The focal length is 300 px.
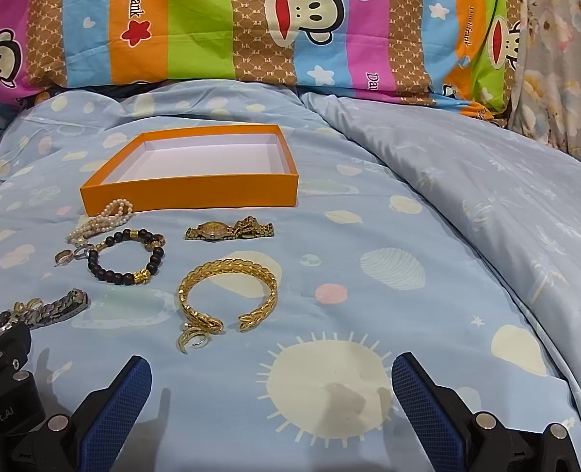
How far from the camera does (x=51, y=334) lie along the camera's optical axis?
0.135m

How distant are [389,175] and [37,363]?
393 mm

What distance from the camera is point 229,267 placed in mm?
197

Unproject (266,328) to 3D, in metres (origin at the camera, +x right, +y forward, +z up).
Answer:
(-0.013, 0.158, -0.050)

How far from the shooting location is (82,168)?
0.364 m

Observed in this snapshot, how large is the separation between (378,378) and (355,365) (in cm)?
1.4

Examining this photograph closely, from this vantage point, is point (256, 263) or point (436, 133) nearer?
point (256, 263)

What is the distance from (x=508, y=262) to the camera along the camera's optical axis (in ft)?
0.645

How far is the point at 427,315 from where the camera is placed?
17.1 centimetres

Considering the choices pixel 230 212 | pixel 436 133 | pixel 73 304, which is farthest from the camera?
pixel 436 133

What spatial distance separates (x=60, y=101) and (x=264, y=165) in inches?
23.11

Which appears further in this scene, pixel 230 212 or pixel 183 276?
pixel 230 212

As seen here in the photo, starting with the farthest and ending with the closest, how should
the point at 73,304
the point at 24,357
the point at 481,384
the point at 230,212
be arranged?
1. the point at 230,212
2. the point at 73,304
3. the point at 481,384
4. the point at 24,357

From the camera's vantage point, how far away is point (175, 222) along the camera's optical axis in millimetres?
242

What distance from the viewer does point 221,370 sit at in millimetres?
133

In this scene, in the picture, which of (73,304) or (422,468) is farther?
(73,304)

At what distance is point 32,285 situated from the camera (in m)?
0.168

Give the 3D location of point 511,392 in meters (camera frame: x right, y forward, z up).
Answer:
(0.132, 0.122, -0.084)

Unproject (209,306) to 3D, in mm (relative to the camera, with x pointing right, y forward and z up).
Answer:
(-47, 168, -41)

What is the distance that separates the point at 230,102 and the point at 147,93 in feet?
0.707

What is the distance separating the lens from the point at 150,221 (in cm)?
24.1

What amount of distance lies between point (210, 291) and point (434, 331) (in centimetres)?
14.0
